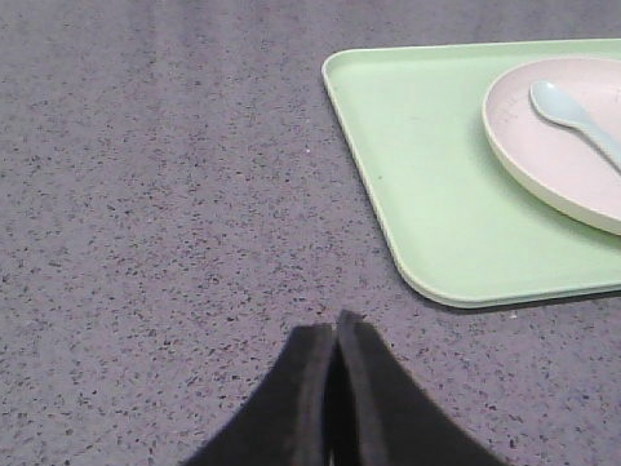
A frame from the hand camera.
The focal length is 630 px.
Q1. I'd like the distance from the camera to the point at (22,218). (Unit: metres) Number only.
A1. 0.362

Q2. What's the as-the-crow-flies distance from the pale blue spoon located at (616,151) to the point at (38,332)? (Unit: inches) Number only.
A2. 14.1

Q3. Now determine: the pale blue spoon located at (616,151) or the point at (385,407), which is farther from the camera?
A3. pale blue spoon located at (616,151)

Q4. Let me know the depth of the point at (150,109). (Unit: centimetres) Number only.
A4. 44.9

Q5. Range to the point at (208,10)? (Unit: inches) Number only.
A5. 22.5

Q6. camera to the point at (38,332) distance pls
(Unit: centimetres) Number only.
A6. 30.6

